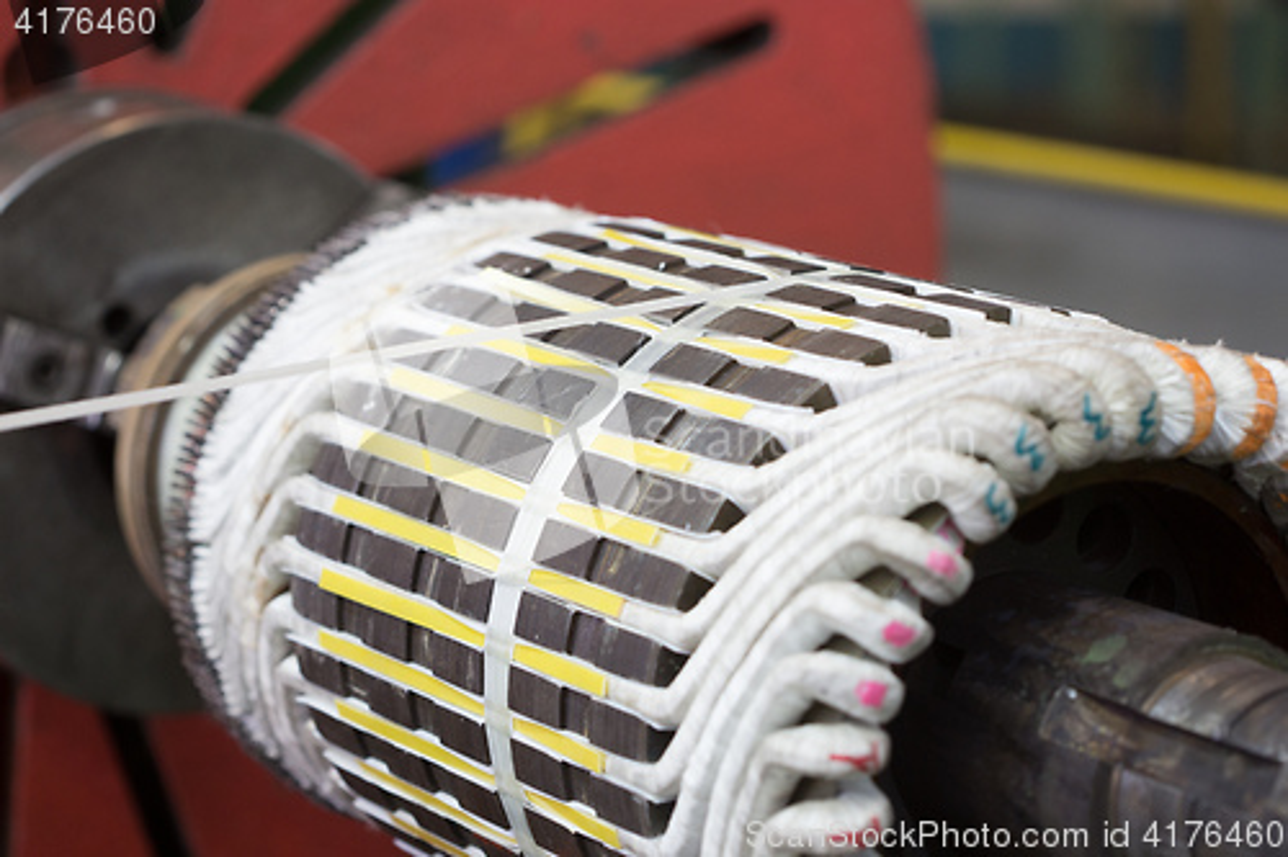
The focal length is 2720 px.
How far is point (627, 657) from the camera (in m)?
1.34
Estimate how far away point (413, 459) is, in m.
1.47
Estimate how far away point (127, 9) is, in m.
1.44
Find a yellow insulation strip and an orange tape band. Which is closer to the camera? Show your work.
Yellow insulation strip: pixel (557, 297), depth ≈ 151.6 cm
Orange tape band: pixel (1199, 395), depth ≈ 131.9 cm
Comparison: 131.9 < 151.6
Closer to the camera: orange tape band
